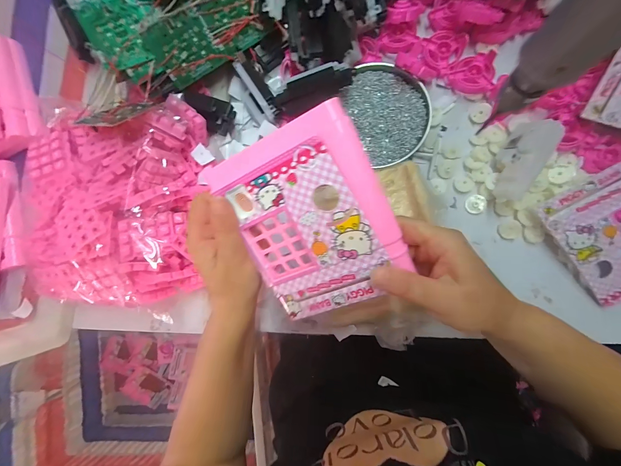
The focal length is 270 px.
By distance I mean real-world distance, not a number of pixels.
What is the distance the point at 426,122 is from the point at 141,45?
36.8cm

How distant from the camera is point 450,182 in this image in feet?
1.13

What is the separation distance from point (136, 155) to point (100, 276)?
0.474ft

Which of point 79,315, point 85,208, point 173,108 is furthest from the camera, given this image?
point 79,315

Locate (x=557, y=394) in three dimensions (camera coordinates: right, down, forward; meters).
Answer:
(0.221, 0.145, 0.241)

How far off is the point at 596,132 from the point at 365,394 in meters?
0.43

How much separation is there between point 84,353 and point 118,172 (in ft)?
3.72

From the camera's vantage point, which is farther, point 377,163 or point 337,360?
point 337,360

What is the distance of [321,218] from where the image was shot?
21.7cm

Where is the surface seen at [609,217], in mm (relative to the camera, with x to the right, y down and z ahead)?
(331, -17, 297)

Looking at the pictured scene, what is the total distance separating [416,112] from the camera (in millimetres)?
341

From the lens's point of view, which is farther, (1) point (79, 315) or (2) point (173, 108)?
(1) point (79, 315)

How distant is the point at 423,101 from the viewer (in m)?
0.34

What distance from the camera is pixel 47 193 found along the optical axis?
32.7cm

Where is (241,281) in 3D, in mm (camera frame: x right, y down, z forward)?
(-61, 43, 240)

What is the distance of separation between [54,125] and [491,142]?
55.7 centimetres

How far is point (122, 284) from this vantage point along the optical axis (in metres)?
0.32

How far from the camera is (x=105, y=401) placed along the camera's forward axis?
1.09m

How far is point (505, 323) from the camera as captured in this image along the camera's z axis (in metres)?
0.21

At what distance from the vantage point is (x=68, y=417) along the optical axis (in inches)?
36.42

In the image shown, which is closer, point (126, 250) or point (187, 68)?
point (126, 250)

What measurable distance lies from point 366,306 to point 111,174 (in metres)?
0.33

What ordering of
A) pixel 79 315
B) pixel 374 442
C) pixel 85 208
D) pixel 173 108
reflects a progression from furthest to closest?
pixel 79 315
pixel 173 108
pixel 85 208
pixel 374 442
